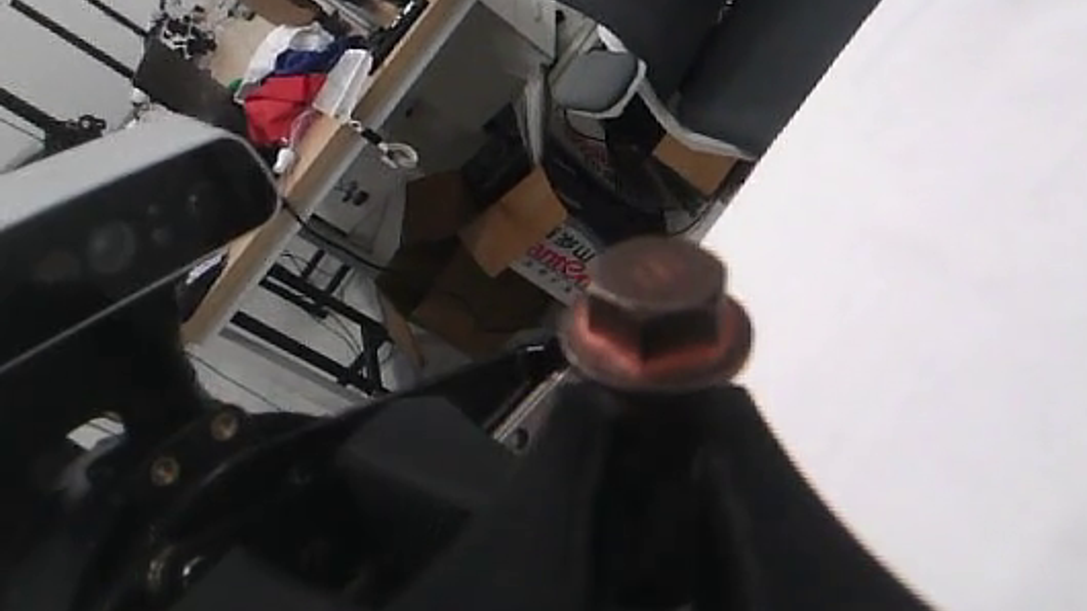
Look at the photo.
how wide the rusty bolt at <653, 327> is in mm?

Looks like 18 mm.

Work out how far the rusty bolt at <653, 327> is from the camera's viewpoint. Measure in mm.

Looks like 97 mm.

